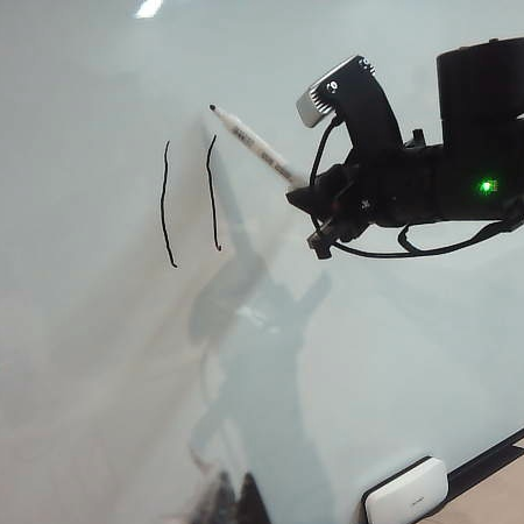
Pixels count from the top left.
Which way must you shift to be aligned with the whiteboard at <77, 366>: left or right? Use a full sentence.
To reach the whiteboard at <77, 366>, the hand has to go left.
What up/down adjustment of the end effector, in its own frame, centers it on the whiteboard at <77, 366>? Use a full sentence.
For the arm to point straight at the whiteboard at <77, 366>, its up/down shift in the end effector's frame is 9.0 in down.
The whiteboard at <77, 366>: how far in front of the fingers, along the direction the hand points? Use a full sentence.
To be level with the whiteboard at <77, 366>, the gripper must still advance 12.9 in.
